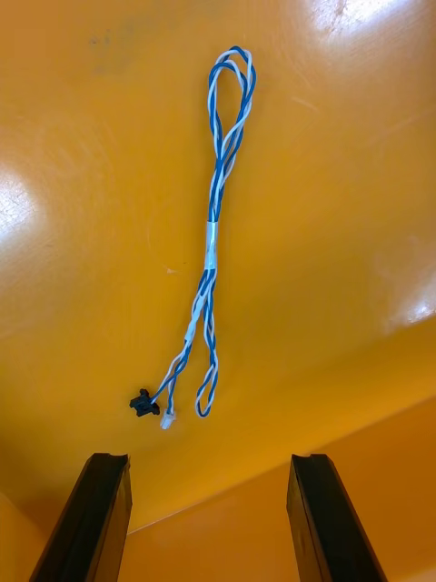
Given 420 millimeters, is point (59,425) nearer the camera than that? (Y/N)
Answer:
Y
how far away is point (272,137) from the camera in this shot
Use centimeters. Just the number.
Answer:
13.6
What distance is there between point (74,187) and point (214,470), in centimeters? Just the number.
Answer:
15.5
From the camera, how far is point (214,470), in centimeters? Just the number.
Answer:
19.0
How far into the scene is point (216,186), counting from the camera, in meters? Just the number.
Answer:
0.137
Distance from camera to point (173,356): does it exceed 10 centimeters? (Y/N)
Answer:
Y
